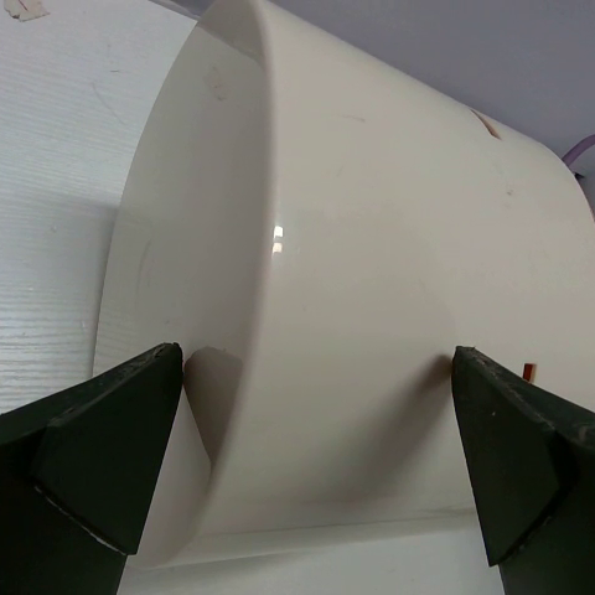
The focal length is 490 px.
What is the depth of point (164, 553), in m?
0.15
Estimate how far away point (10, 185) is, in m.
0.31
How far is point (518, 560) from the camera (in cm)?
9.5
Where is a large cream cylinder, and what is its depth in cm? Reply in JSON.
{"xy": [329, 226], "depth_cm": 12.7}
